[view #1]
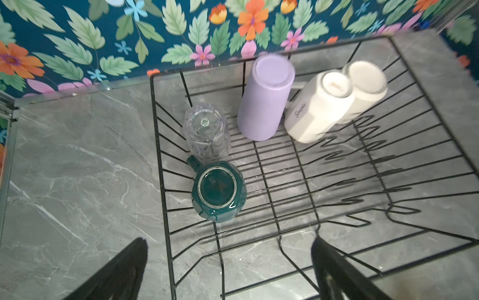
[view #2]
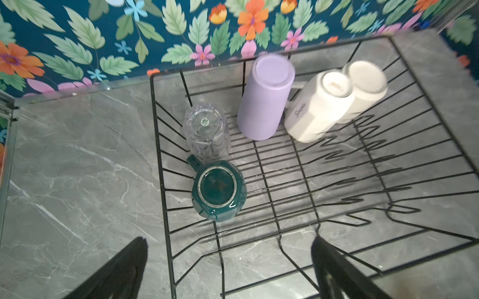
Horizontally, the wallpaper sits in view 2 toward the left.
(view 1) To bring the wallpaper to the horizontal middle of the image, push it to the right.
